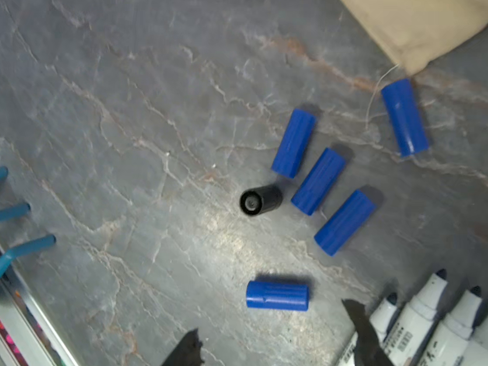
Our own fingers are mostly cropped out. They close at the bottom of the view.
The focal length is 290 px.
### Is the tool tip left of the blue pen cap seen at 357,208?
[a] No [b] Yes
b

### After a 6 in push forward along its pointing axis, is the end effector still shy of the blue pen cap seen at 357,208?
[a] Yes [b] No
b

